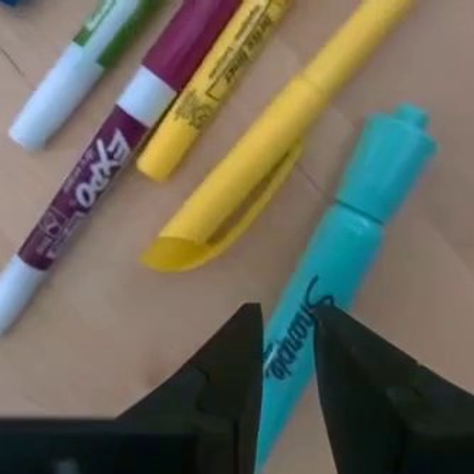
**Question:** Approach-axis distance from fingertips to the yellow marker near (200, 232), please. I need it in centimetres.
**Answer:** 1.8 cm

**Question:** What does the arm have to do, in the gripper's frame, to bring its fingertips to the teal marker near (396, 148)?
A. left by 2.4 cm, up by 4.1 cm and forward by 1.5 cm B. right by 2.4 cm, up by 4.1 cm and forward by 1.5 cm C. left by 2.4 cm, down by 4.1 cm and forward by 1.5 cm D. right by 2.4 cm, down by 4.1 cm and forward by 1.5 cm
**Answer:** B. right by 2.4 cm, up by 4.1 cm and forward by 1.5 cm

**Question:** For pointing straight at the green marker near (94, 40), is the needed shift up or down in the camera frame?
A. down B. up
**Answer:** B. up

**Question:** how much further does the gripper need to advance to be level with the green marker near (94, 40)
A. 1.6 cm B. 3.0 cm
**Answer:** B. 3.0 cm

**Question:** My fingers vs the yellow marker near (200, 232): how far apart, left to right?
A. left by 2.4 cm B. right by 2.4 cm
**Answer:** A. left by 2.4 cm

